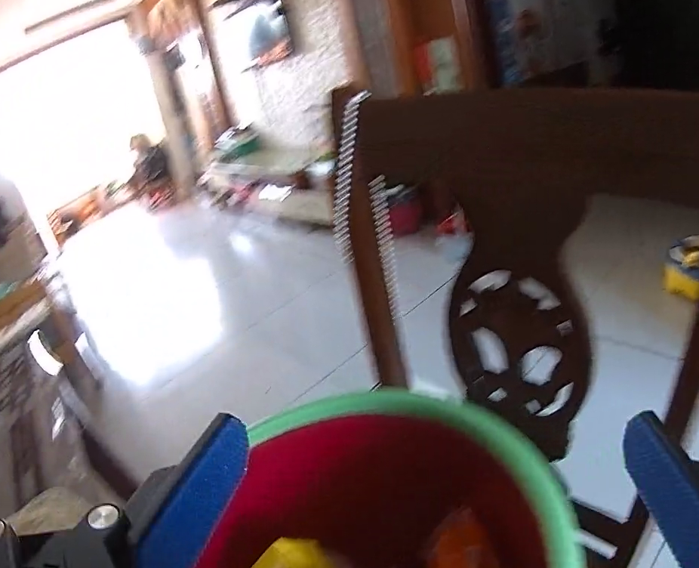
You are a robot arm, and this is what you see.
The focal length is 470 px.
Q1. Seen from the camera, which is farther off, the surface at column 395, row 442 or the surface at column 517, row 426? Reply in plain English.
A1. It's the surface at column 517, row 426.

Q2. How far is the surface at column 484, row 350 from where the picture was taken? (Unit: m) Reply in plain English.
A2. Approximately 0.48 m.

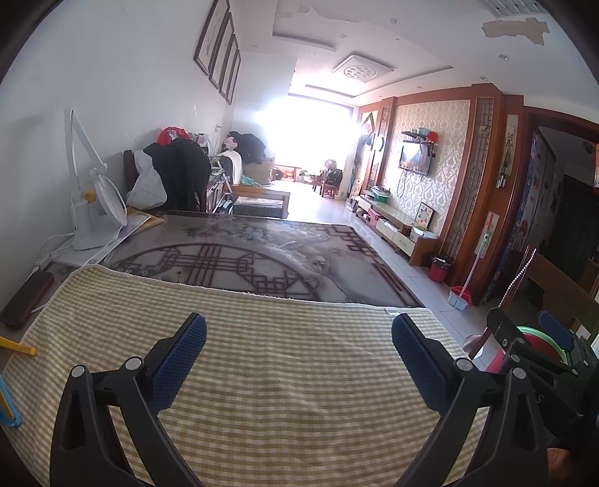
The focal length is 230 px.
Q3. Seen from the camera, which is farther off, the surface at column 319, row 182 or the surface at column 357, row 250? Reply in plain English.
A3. It's the surface at column 319, row 182.

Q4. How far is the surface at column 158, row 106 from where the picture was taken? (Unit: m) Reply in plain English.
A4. Approximately 0.79 m.

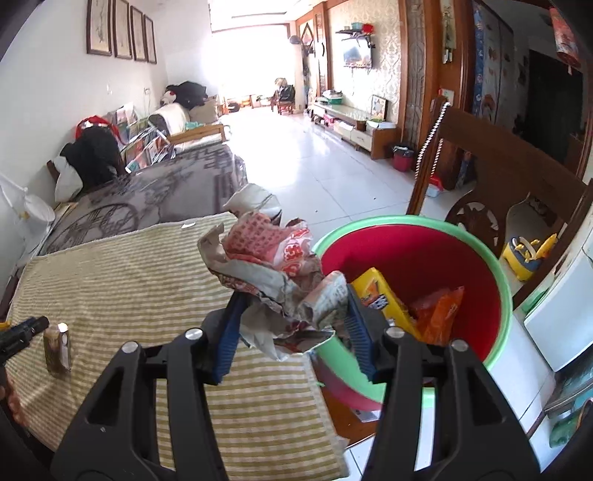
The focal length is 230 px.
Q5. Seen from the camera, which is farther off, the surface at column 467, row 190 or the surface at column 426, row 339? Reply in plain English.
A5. It's the surface at column 467, row 190.

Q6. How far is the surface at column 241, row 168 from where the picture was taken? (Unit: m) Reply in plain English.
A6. Approximately 0.58 m.

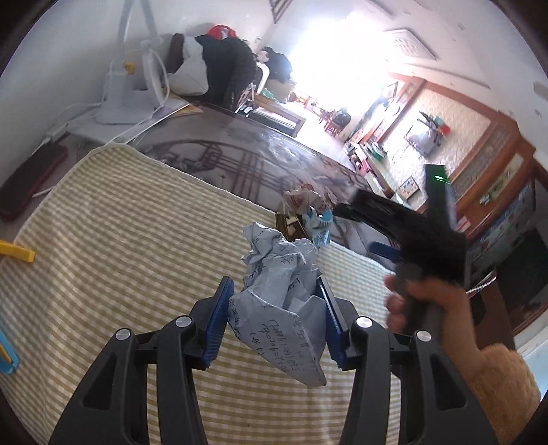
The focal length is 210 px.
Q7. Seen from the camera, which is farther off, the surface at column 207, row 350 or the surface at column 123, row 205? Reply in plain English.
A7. It's the surface at column 123, row 205.

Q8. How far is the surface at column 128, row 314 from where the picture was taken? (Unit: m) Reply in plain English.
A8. Approximately 0.15 m.

